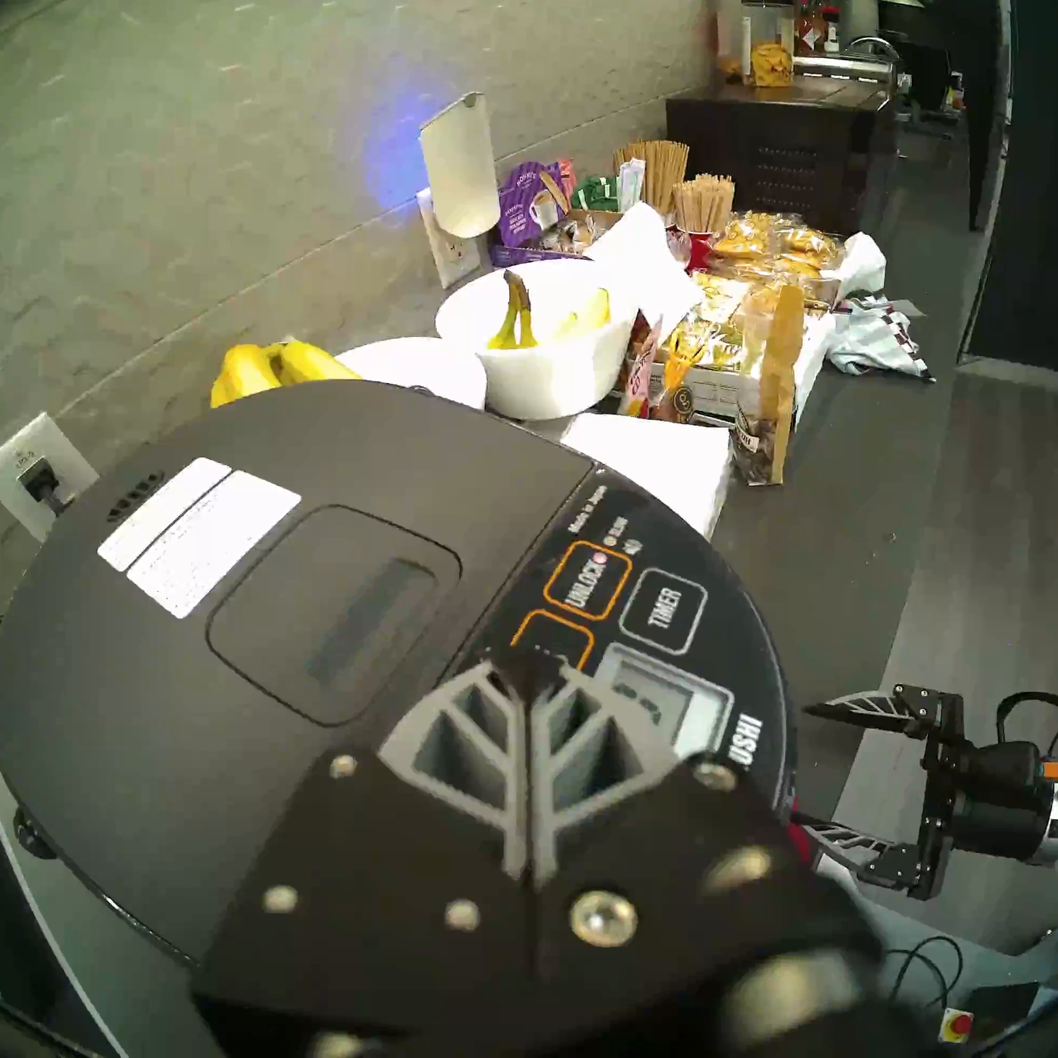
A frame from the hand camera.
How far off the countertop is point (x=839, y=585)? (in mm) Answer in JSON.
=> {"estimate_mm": 0}
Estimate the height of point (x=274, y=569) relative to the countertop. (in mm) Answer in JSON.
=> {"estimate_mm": 342}
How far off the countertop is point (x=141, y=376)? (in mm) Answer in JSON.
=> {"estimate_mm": 288}
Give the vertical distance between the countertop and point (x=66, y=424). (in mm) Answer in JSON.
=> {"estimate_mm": 294}
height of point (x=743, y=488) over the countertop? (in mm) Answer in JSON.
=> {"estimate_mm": 0}
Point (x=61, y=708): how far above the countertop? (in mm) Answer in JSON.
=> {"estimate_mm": 338}
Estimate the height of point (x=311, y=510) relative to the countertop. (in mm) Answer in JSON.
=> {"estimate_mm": 342}
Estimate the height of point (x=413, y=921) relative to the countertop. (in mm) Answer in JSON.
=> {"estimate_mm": 382}
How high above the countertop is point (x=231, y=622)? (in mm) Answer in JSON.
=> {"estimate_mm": 341}
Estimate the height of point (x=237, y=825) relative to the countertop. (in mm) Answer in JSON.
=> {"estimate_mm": 337}
